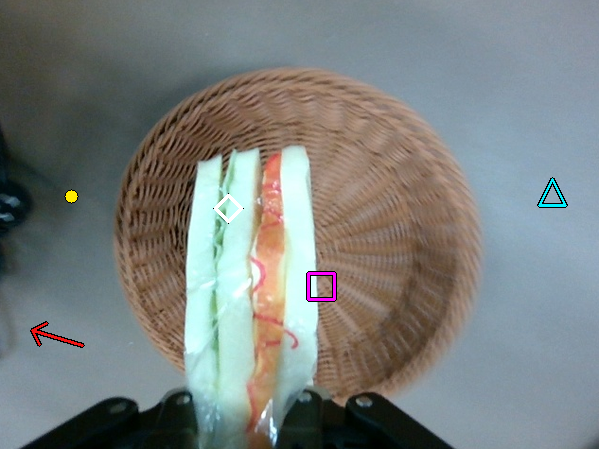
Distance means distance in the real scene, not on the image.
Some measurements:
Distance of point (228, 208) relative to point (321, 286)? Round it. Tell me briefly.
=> Around 9 inches, point to point.
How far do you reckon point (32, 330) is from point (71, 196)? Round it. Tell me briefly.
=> Around 7 inches.
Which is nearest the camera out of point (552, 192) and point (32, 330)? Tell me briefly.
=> Looks like point (552, 192).
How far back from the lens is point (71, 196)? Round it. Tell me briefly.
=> Around 14 inches.
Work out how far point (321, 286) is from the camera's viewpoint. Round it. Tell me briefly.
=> 13 inches from the camera.
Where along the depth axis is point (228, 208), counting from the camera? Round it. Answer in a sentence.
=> Point (228, 208) sits about 5 inches away.
